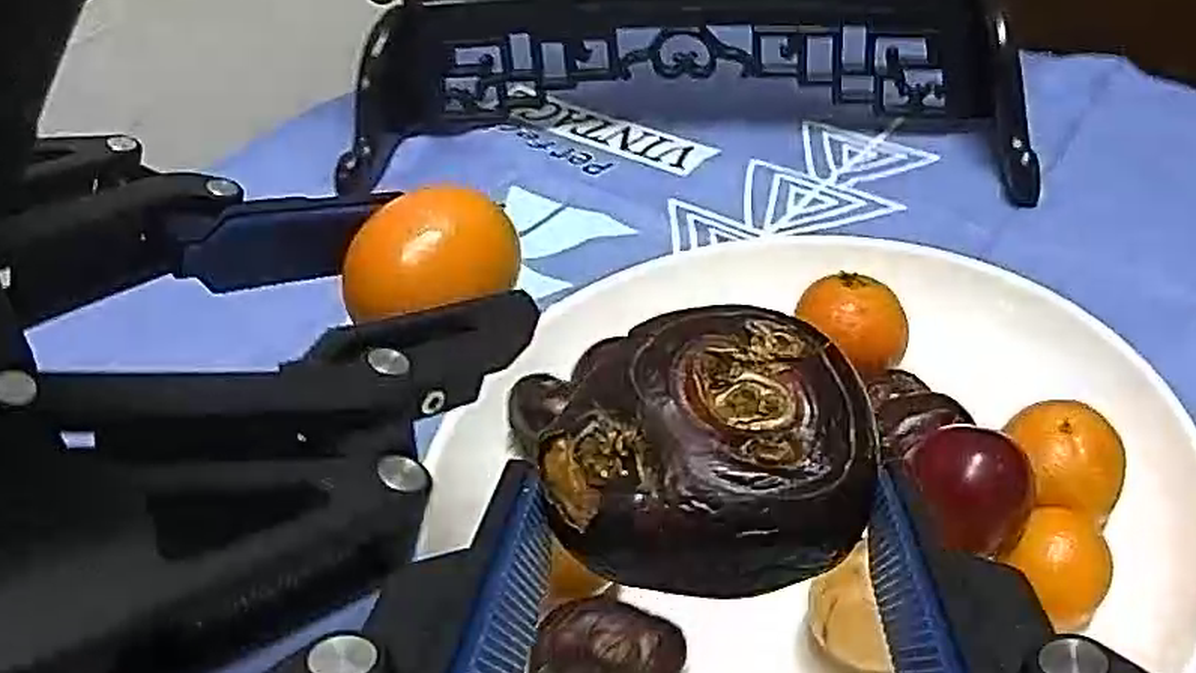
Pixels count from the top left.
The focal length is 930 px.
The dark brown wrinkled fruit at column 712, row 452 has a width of 4 cm.
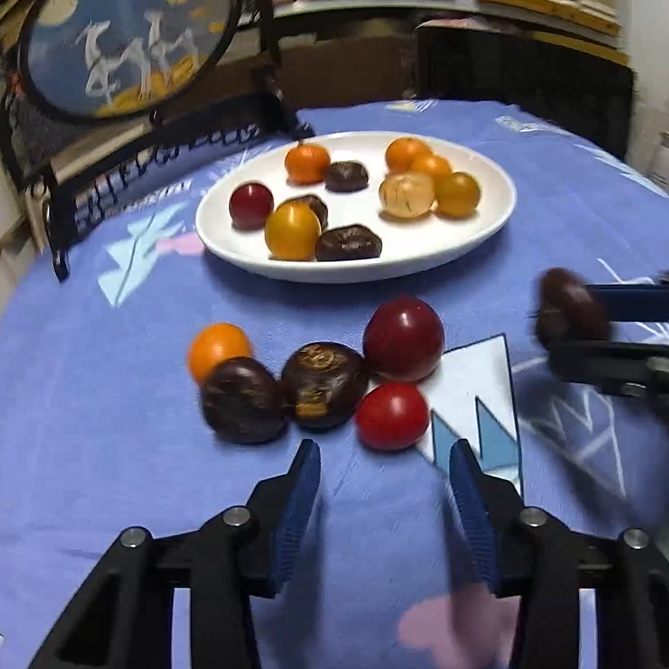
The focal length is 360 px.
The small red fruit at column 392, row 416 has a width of 3 cm.
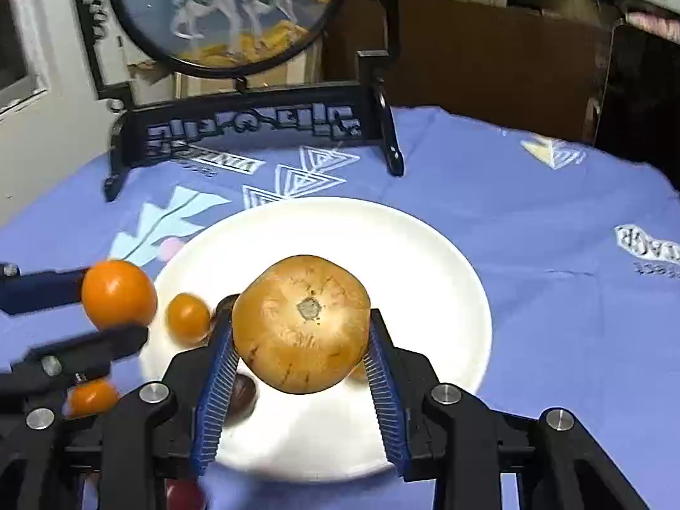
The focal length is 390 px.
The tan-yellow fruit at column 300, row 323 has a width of 4 cm.
